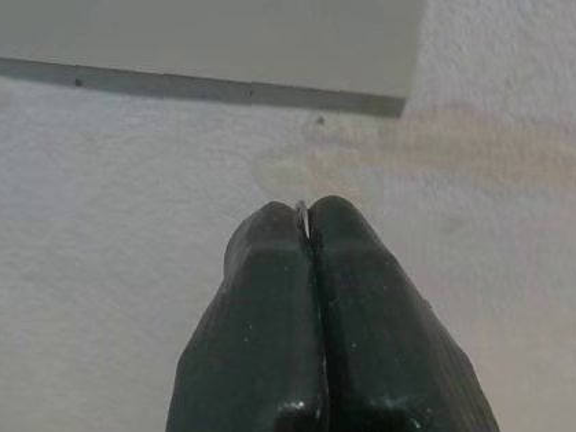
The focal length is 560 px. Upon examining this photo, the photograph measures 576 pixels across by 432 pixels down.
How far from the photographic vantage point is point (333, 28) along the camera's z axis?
0.681ft

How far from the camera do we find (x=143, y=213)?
0.851 feet

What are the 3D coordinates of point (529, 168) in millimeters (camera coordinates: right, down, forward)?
(95, -19, 226)

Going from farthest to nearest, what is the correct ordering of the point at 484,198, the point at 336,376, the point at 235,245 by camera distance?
the point at 484,198 → the point at 235,245 → the point at 336,376

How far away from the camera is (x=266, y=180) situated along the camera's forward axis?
0.243m

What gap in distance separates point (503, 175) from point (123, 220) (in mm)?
170

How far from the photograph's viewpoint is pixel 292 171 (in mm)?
240

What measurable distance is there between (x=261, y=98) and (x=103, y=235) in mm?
107

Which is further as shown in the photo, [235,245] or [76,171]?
[76,171]

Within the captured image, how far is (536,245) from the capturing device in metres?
0.241

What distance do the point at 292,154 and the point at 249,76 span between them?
0.038 metres

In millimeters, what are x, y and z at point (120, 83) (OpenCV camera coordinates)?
(-71, -56, 231)

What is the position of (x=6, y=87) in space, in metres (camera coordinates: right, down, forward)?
(-0.126, -0.057, 0.239)

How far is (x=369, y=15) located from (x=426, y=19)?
21mm

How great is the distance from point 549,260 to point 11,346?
0.280 m

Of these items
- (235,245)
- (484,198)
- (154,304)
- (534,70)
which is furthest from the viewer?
(154,304)

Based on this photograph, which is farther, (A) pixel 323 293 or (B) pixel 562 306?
(B) pixel 562 306

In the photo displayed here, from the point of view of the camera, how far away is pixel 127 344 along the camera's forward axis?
11.70 inches

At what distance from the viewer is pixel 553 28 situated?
201 mm

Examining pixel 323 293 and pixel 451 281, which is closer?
pixel 323 293

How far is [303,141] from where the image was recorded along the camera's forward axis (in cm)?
23.3

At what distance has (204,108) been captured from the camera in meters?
0.231

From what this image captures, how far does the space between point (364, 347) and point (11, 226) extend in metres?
0.257
